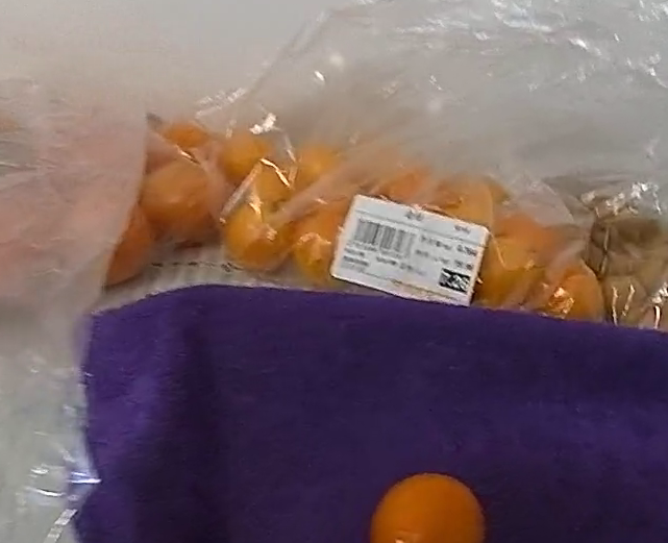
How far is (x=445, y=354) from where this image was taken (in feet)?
0.69

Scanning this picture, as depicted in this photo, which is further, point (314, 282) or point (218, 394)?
point (314, 282)

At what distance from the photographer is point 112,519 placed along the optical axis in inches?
5.32

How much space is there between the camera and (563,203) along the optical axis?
0.956ft

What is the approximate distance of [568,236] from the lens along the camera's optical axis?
28.2 centimetres

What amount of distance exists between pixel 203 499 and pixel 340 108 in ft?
0.57

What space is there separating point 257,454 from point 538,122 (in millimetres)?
202

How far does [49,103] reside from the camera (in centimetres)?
25.8

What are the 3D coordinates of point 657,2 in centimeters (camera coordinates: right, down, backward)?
(13.9, -13.4, -25.4)

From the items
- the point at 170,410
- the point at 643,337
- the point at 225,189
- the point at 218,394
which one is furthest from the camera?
the point at 225,189

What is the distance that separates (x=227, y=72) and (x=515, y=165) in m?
0.15

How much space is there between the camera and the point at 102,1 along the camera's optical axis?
300mm

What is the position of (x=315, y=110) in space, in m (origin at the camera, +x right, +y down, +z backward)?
(-0.010, -0.070, -0.273)

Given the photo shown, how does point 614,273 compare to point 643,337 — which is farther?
point 614,273

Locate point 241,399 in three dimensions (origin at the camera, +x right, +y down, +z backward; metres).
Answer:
(-0.029, 0.039, -0.194)

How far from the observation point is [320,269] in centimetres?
26.2

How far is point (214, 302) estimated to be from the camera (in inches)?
7.97

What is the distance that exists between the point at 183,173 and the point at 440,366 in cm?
14.5

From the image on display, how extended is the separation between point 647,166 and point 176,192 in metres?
0.22

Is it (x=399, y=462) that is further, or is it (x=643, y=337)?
(x=643, y=337)

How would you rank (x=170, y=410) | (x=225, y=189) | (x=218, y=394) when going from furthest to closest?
1. (x=225, y=189)
2. (x=218, y=394)
3. (x=170, y=410)

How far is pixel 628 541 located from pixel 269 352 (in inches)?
5.25

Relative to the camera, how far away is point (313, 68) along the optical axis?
0.879 feet
